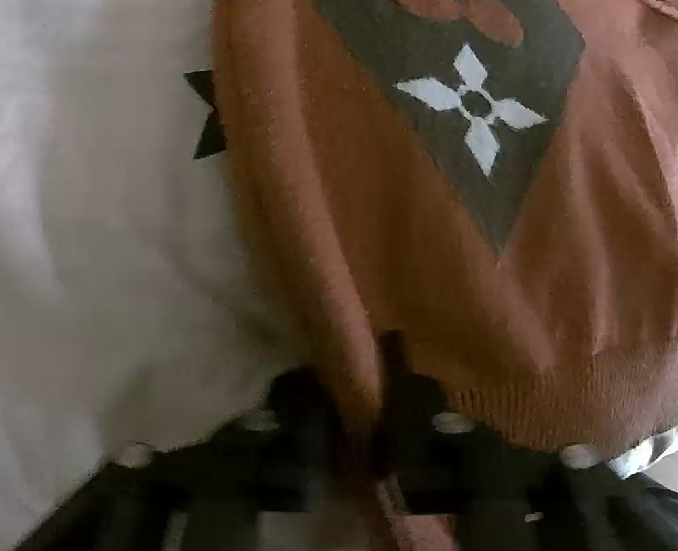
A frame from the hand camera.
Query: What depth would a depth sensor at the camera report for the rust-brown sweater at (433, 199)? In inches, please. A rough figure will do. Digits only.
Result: 5
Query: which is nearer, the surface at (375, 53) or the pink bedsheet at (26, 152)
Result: pink bedsheet at (26, 152)
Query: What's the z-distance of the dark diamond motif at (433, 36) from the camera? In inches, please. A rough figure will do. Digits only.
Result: 6
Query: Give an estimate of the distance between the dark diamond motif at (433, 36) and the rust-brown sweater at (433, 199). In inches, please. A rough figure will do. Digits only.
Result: 3
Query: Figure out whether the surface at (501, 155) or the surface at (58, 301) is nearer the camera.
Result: surface at (58, 301)
